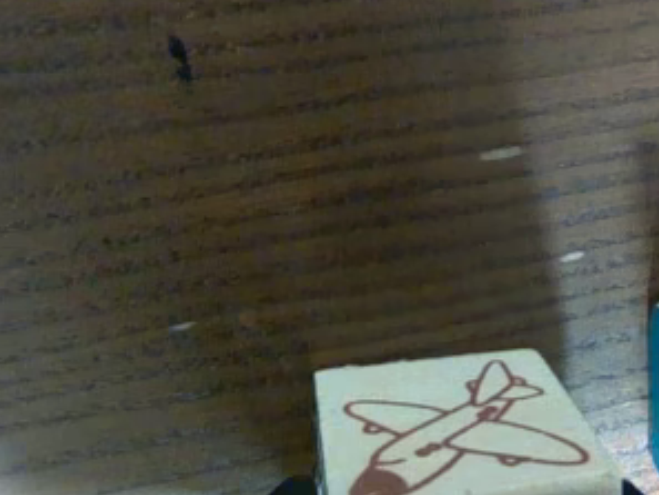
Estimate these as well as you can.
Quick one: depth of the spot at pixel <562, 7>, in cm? 8.3
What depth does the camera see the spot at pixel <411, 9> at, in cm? 8.2
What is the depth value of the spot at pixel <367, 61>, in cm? 8.4
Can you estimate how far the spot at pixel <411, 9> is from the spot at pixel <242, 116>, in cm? 2.3
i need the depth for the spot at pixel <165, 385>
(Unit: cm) 9.5
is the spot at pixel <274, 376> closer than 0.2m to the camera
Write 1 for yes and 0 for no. 1
